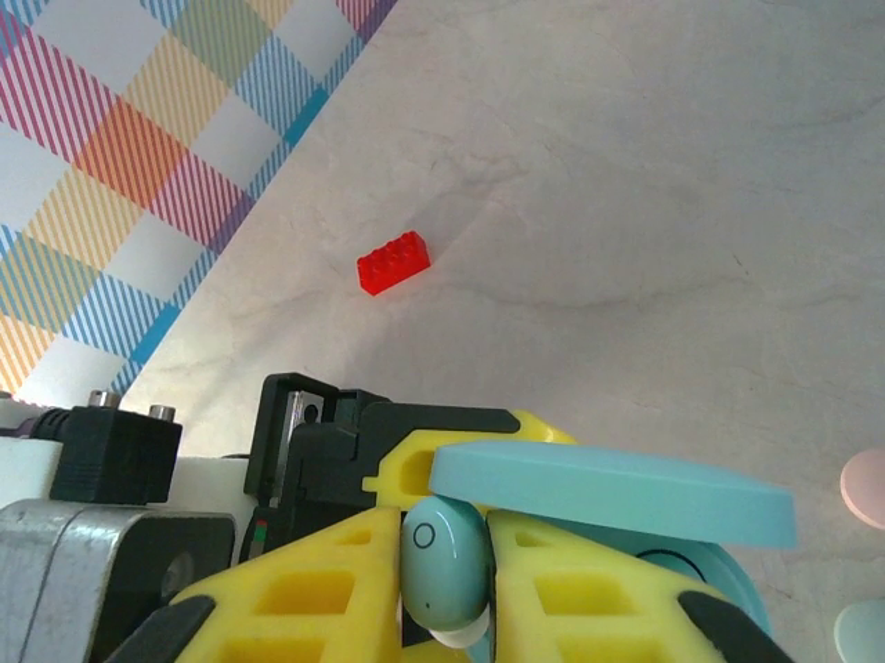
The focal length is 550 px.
If the two were slid sideways, each keeping its distance from the camera, until they overlapped in the picture, which of the pale blue-mint earbud at x=444, y=539 or the small red plastic toy brick at x=401, y=258 would be partly hidden?
Answer:
The small red plastic toy brick.
If the camera focused exactly on the pale blue-mint earbud at x=444, y=539, would the small red plastic toy brick at x=401, y=258 be blurred because it lies in front of the focus or behind the focus?
Answer:
Behind the focus.
